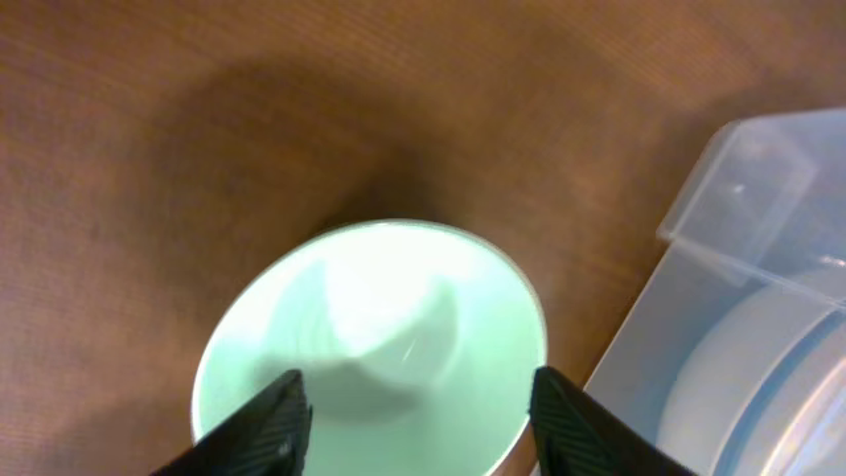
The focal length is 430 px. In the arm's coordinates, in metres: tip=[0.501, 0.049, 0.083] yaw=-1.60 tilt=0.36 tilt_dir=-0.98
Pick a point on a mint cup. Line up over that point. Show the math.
Mint cup: at (394, 308)
Spot straight below the gripper: (360, 271)
Offset right in the picture ~ 0.015 m
Offset up in the picture ~ -0.019 m
Picture right, in the arm's axes = (cos(yaw), sin(yaw)) = (cos(-1.60), sin(-1.60)) = (-0.029, -1.000)
Picture up, in the arm's axes = (-sin(yaw), cos(yaw)) = (1.000, -0.029)
Move = offset right * picture right + offset up * picture up = 0.015 * (-0.029, -1.000) + (-0.019) * (1.000, -0.029) = (-0.019, -0.014) m
New position = tip + move = (0.501, 0.049) + (-0.019, -0.014) = (0.482, 0.035) m
Distance to move = sqrt((-0.019)**2 + (-0.014)**2) = 0.024 m
Lined up already (within 0.02 m)? 0.024 >= 0.02, so no
